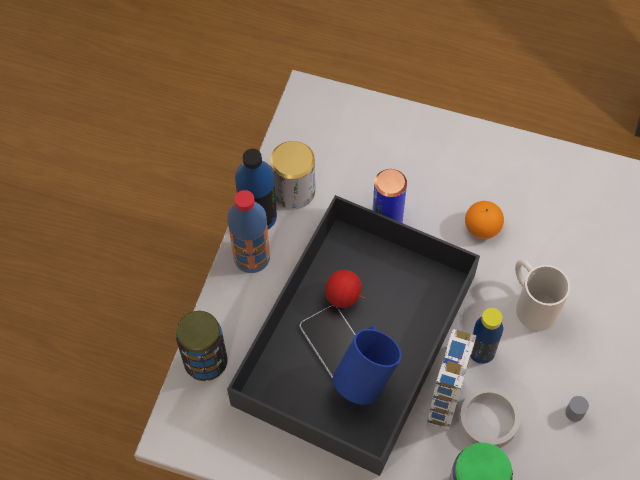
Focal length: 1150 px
### Need depth of the can near column 390, row 194 from the camera. Measure in centimetres. Tell me briefly.
It's roughly 185 cm from the lens.

### what is distance of the box near column 451, row 378 to the camera
Measure in centimetres. Tell me briefly.
Around 164 cm.

### Is the surface at column 157, row 472 nearer to the camera than the jar near column 201, row 345, or the other way round? Tell me briefly.
The jar near column 201, row 345, it seems.

### Of the surface at column 390, row 142 and the surface at column 573, row 414, which one is farther from the camera? Tell me briefly.
The surface at column 390, row 142 sits farther back.

### From where this photo was taken, how far away is the bottle near column 248, row 233 in centimetres? Tell me briefly.
Somewhere near 181 cm.

### Calculate the distance from the jar near column 201, row 345 to the can near column 390, row 194. Measure in centimetres. Tell me briefly.
Around 39 cm, point to point.

### Tell me how far it is between the surface at column 573, row 414 and the surface at column 365, row 301. Measure in centimetres. Tell me briefly.
The distance is about 38 cm.

### What's the camera's distance to the surface at column 423, row 353 in centimetres? Tell me briefly.
The camera is 186 cm from the surface at column 423, row 353.

